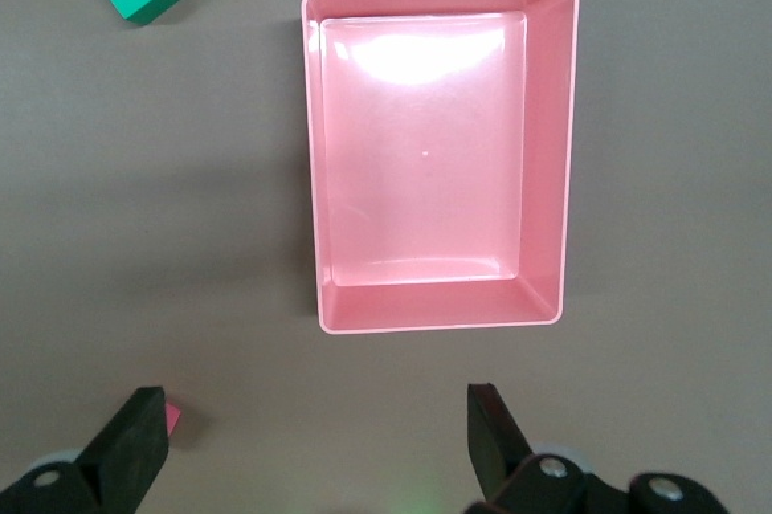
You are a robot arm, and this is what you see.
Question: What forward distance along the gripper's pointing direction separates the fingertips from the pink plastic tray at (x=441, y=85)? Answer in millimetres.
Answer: about 406 mm

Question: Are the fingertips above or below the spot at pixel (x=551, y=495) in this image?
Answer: above

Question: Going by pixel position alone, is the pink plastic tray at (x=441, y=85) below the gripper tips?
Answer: no

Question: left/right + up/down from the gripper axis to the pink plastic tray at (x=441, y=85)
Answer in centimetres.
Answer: 11.2 cm to the right; 14.3 cm up

